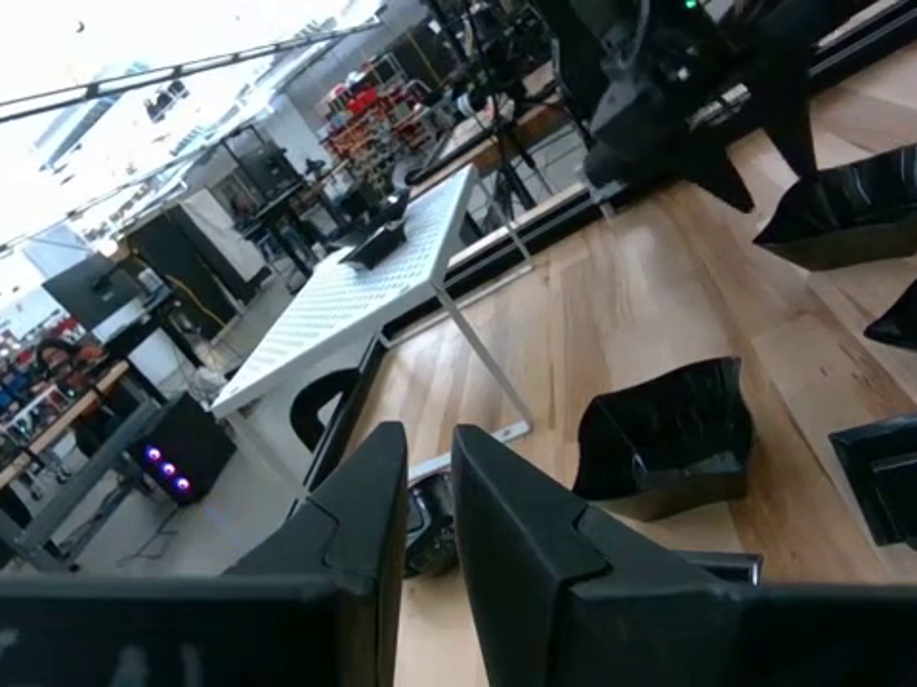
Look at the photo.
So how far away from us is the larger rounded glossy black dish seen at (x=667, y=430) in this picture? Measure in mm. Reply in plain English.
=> The larger rounded glossy black dish seen at (x=667, y=430) lies at roughly 346 mm from the camera.
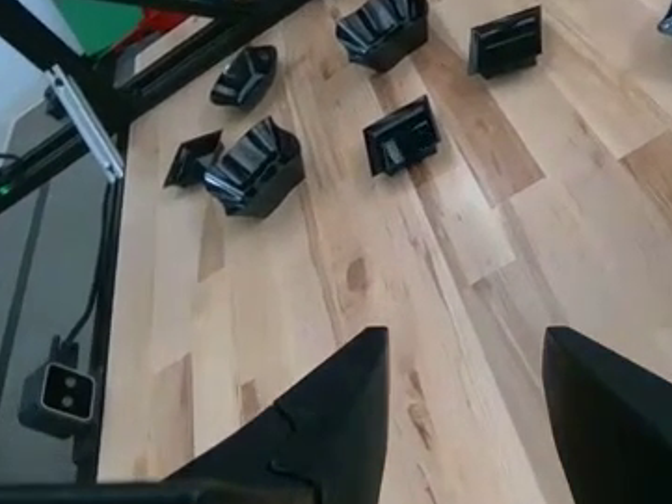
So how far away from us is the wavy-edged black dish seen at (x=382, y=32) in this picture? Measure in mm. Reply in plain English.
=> The wavy-edged black dish seen at (x=382, y=32) lies at roughly 564 mm from the camera.
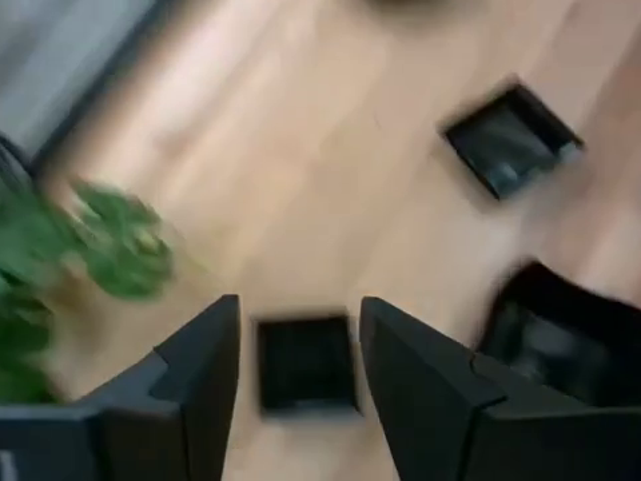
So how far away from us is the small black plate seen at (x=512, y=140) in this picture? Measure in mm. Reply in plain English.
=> The small black plate seen at (x=512, y=140) lies at roughly 271 mm from the camera.
